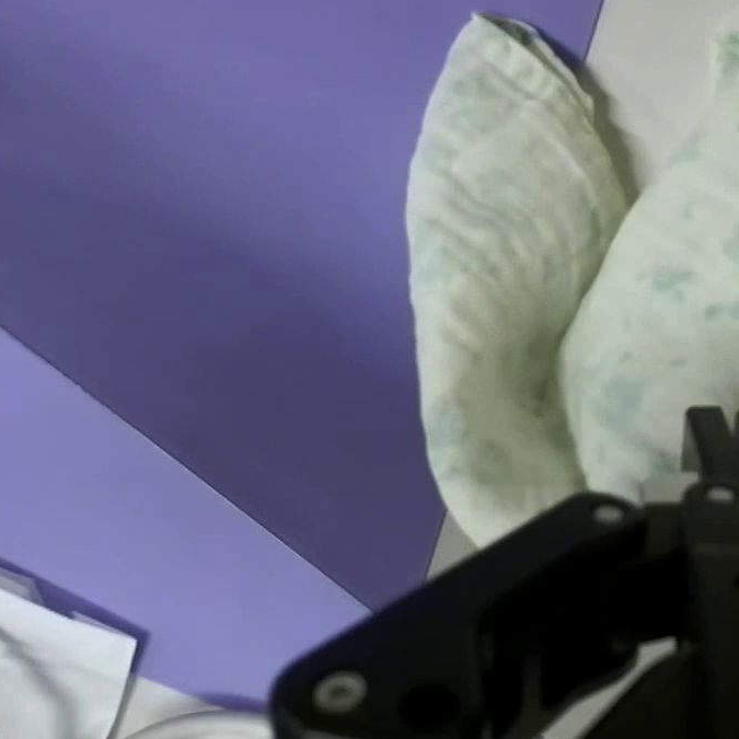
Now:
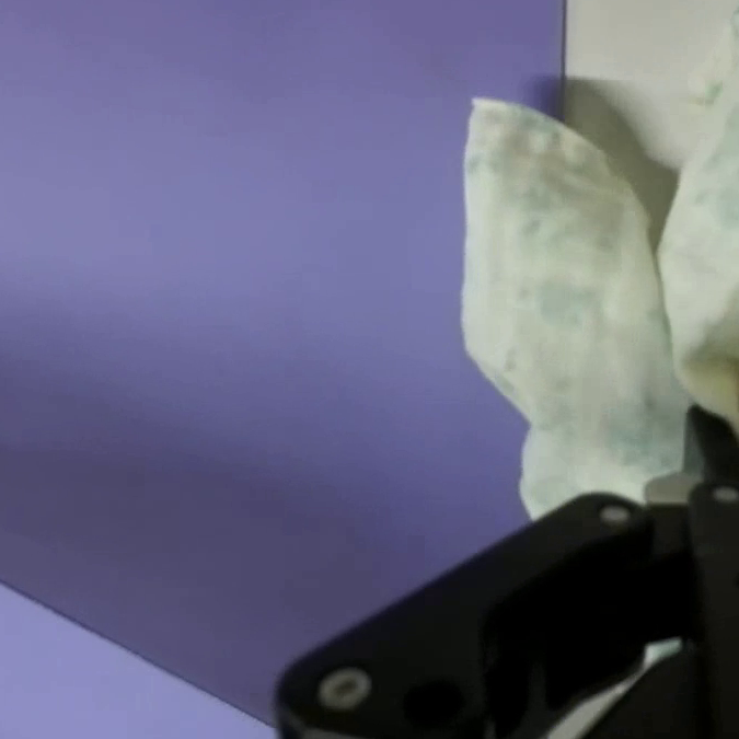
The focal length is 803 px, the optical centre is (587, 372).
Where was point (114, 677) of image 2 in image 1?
[50, 405]
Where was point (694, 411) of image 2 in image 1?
moved
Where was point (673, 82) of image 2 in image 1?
[697, 20]
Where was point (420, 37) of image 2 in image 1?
out of view
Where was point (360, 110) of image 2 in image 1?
out of view
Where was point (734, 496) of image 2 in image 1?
on the gripper
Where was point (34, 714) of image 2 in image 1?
out of view
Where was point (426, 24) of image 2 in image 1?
out of view
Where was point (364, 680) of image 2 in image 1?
on the gripper
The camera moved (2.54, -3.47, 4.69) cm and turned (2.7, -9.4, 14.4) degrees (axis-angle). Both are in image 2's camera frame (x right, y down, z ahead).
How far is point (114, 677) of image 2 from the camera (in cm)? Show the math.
Same point in image 1: (50, 405)
Lens distortion: small
Without the rotation = (50, 405) rotated by (-2.7, 9.4, -14.4) degrees = (246, 545)
Parallax in x = 246 - 114 = 132 px
Pixels from centre = 246 - 587 = -341 px
Depth = (focal length * move right - pixels from centre * move ahead) / parallax = (803 * 2.54 - (-341) * 4.69) / 132 = (2039.62 - (-1599.29)) / 132 = 3638.91 / 132 = 27.6 cm
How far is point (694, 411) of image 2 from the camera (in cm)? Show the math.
Same point in image 1: it moved, so can't triangulate
Depth by eye ≈ 16.5 cm
